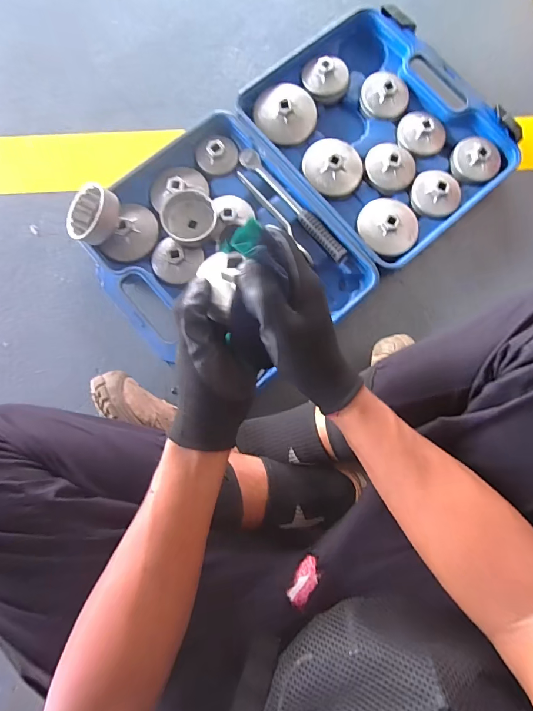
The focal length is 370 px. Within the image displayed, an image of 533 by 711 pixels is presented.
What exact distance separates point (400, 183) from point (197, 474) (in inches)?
20.62

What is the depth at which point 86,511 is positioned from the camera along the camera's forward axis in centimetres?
34.3

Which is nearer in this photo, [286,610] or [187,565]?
[187,565]

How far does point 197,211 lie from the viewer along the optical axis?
553 millimetres

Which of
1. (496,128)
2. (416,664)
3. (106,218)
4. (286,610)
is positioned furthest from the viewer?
(496,128)

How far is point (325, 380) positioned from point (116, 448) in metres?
0.22

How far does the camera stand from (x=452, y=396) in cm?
35.6

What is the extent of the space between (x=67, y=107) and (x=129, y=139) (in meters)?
0.13

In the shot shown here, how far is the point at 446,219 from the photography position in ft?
1.84

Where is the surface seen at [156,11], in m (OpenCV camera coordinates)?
(-0.196, -0.613, 0.627)

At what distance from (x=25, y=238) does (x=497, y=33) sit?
2.919 feet

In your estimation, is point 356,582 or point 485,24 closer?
point 356,582

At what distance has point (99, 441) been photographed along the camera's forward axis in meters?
0.38

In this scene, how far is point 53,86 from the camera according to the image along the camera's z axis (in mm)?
611

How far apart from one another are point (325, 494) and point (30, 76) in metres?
0.81

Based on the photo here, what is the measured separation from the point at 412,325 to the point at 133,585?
500 mm

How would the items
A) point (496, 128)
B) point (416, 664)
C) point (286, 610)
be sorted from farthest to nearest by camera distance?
1. point (496, 128)
2. point (286, 610)
3. point (416, 664)

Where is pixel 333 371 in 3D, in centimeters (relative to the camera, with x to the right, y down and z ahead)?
(5.8, 1.2, 31.8)

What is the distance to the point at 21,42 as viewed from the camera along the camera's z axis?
0.61 metres

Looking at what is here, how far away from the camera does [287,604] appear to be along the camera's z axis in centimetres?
37.9

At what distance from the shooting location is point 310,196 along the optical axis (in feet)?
1.82

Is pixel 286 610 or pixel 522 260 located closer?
pixel 286 610

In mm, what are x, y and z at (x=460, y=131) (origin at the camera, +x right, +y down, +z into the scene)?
(321, -372, 580)
